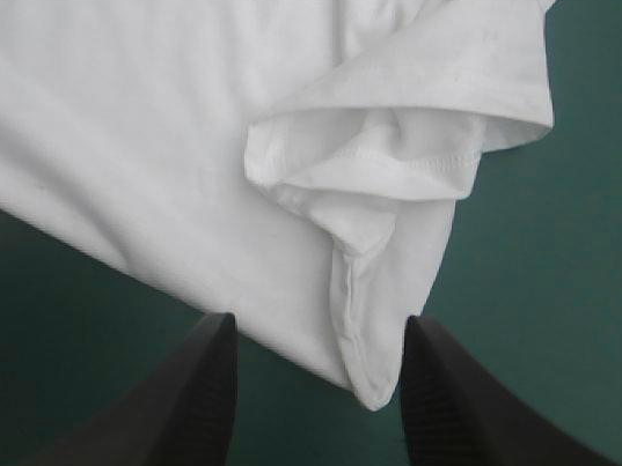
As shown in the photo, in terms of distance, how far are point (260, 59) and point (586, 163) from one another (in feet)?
0.564

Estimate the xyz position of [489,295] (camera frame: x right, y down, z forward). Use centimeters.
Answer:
(8.7, 3.0, 28.2)

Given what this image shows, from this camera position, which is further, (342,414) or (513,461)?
(342,414)

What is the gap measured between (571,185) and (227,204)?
0.561 feet

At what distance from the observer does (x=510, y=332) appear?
0.921 ft

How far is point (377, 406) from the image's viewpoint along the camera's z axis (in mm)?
270

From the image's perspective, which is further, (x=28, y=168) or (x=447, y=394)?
(x=28, y=168)

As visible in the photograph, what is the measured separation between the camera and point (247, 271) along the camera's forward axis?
277 mm

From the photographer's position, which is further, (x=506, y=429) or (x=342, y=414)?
(x=342, y=414)

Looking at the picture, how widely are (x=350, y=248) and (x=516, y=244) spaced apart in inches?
3.27

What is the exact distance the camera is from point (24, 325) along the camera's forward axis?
0.278 meters

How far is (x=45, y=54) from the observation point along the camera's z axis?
0.928ft

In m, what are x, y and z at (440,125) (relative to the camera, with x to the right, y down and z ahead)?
(0.063, -0.052, 0.275)

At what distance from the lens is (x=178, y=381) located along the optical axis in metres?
0.091

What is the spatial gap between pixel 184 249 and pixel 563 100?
0.203m

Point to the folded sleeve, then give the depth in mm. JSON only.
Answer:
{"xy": [407, 152], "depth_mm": 268}

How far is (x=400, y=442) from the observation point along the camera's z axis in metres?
0.277

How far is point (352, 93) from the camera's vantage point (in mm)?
277
